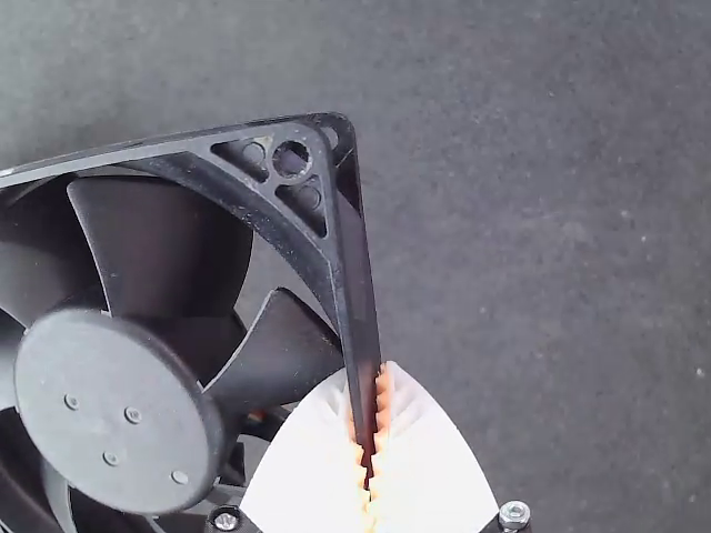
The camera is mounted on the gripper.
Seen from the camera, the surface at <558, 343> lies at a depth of 29 centimeters.
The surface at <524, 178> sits 29 centimeters from the camera.
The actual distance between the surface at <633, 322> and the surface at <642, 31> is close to 15 centimeters.
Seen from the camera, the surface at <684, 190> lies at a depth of 27 centimeters.
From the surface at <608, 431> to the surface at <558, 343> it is 6 centimeters.
